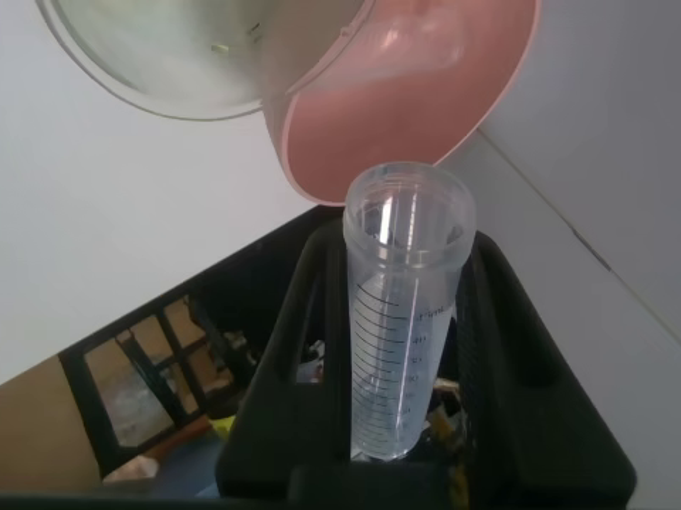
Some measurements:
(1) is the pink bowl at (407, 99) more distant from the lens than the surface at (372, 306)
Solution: yep
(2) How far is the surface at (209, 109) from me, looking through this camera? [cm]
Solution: approximately 25.7 cm
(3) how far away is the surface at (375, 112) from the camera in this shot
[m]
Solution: approximately 0.296 m
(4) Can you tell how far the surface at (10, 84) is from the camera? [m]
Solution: approximately 0.193 m
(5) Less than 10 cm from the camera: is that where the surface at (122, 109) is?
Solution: nope
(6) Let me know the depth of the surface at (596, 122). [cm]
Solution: approximately 30.8 cm
